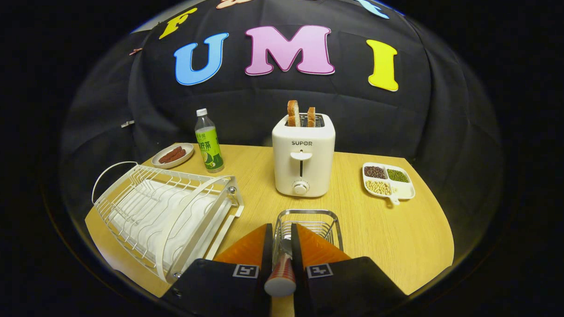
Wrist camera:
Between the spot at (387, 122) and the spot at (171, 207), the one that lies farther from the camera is the spot at (387, 122).
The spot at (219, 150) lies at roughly 42 cm from the camera.
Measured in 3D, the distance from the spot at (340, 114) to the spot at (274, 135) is 40 cm.
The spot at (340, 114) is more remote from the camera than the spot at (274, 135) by 28 cm.
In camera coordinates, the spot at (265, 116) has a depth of 59 cm.
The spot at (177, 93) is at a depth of 56 cm.
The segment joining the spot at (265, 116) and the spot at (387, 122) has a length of 53 cm.
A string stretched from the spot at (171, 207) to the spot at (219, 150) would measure 23 cm.
